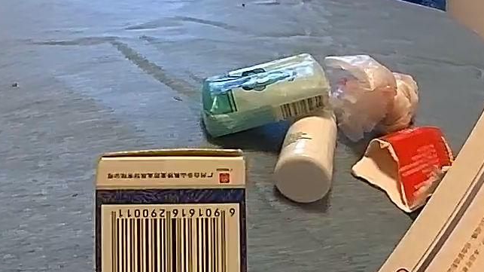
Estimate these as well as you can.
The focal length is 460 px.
Exceeds 4 centimetres in width: the white bottle seen at (303, 171)? no
